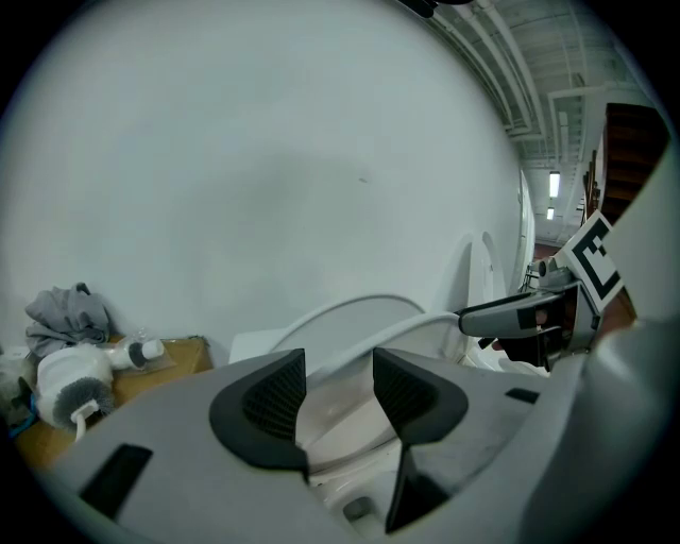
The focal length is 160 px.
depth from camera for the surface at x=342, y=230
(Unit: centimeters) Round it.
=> Maybe 39 centimeters.
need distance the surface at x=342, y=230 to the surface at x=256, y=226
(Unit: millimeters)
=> Around 199 millimeters.
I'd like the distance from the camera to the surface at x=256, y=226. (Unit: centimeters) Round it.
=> It's about 31 centimeters away.
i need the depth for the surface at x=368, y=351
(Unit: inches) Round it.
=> Roughly 4 inches.
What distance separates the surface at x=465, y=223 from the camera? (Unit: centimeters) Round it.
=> 66 centimeters.
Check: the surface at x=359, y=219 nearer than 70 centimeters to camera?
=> Yep
